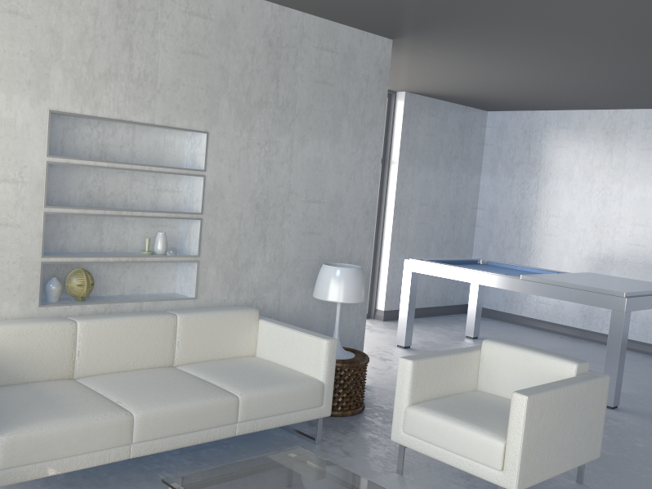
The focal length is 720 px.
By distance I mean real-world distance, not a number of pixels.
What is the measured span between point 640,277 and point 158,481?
5.80 metres

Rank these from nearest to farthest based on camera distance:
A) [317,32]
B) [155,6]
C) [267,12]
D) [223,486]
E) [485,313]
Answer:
[223,486] < [155,6] < [267,12] < [317,32] < [485,313]

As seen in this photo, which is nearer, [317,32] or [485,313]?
[317,32]

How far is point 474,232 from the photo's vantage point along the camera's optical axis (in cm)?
895

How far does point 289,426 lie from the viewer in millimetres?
4253

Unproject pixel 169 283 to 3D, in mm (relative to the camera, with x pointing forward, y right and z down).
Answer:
(4423, -953, 237)

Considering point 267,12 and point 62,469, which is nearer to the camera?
point 62,469

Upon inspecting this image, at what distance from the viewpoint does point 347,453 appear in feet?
12.8

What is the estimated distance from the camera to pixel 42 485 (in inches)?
126

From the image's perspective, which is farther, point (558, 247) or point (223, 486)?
point (558, 247)

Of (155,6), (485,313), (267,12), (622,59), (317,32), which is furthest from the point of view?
(485,313)

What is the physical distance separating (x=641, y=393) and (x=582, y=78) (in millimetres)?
2616

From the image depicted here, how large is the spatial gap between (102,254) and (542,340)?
204 inches

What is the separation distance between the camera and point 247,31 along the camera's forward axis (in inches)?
171

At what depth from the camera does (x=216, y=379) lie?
377cm

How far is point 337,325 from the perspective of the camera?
15.3 ft

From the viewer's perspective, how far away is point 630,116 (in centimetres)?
755

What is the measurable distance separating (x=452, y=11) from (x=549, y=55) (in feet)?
4.27

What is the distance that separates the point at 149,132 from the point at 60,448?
195 centimetres

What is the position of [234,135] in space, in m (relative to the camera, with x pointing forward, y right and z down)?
(4.36, -0.55, -0.65)

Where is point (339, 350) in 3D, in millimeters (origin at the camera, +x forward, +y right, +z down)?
(4634, 87, 678)

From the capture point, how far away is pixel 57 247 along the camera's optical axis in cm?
393

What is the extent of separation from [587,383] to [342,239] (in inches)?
82.2
